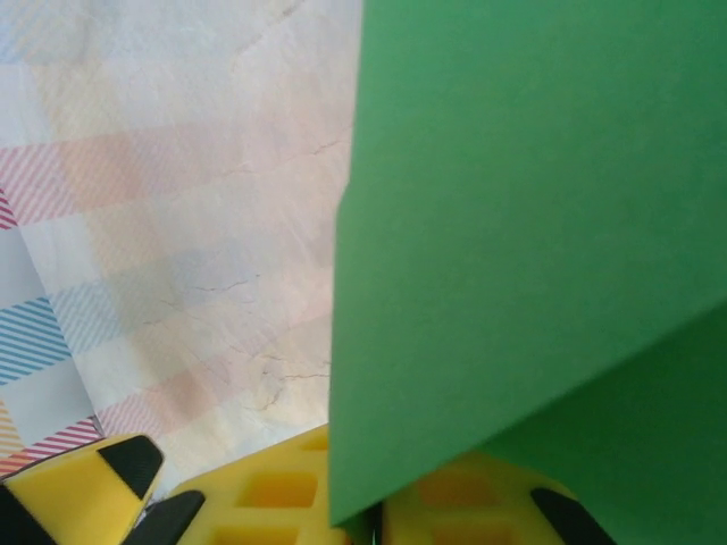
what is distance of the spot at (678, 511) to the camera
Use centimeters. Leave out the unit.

6.7

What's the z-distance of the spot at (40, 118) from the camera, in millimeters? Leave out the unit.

252

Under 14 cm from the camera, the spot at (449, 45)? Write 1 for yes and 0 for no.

1

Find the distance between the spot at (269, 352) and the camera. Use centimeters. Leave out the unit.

14.6

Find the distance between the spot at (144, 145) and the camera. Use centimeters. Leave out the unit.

16.1

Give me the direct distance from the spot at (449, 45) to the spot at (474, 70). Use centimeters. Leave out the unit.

0.6

